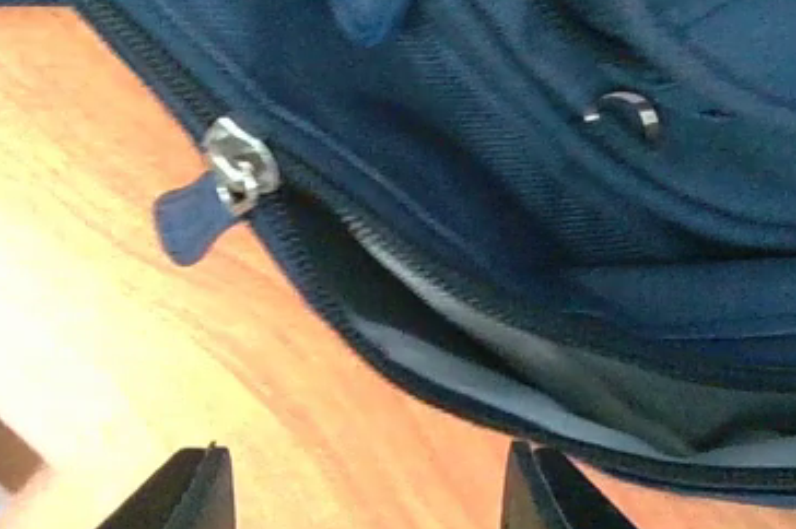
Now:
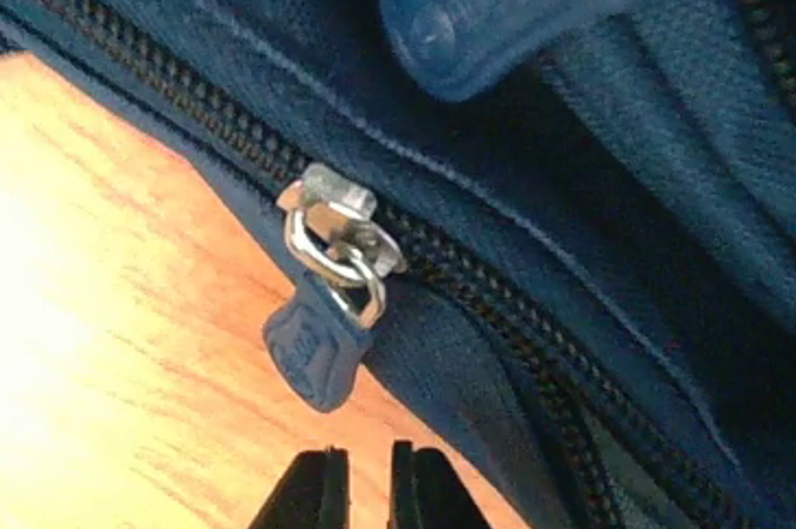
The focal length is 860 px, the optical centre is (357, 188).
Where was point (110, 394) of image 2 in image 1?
[165, 269]
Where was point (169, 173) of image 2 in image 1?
hidden
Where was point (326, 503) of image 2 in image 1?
on the gripper
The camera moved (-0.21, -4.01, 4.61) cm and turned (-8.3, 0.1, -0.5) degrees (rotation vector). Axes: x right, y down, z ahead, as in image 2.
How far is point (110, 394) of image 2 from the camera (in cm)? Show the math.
In image 1: (165, 269)
Lens distortion: small
Corrected for the turn = (165, 269) rotated by (8.3, -0.1, 0.5) degrees = (164, 142)
Disparity in y = 142 - 394 = -252 px
Pixels from centre = 142 - 188 = -46 px
Depth = (focal length × move down - pixels from centre × move ahead) / disparity = (860 × (-4.01) - (-46) × 4.61) / (-252) = (-3448.6 - (-212.06)) / (-252) = -3236.54 / (-252) = 12.8 cm
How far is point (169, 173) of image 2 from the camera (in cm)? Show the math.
In image 1: hidden, so can't triangulate
Estimated depth ≈ 12.2 cm
